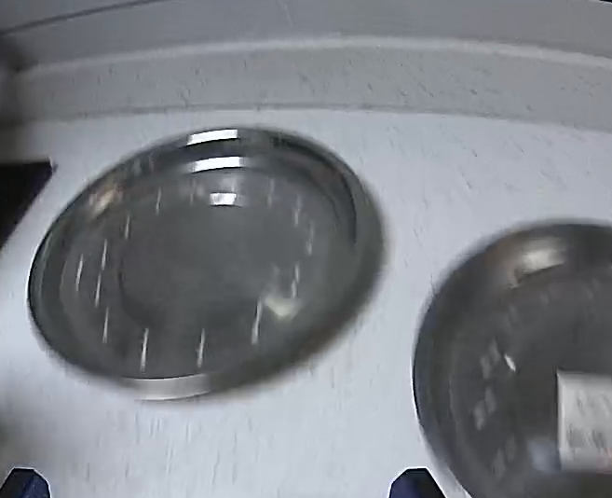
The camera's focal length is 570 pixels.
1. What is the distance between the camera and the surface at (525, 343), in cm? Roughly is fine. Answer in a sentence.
It's 24 centimetres away.
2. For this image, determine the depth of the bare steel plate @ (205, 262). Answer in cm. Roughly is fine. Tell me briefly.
Somewhere near 31 centimetres.
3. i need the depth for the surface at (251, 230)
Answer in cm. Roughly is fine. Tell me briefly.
Maybe 32 centimetres.
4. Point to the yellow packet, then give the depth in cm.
No yellow packet in view, so I can't say.
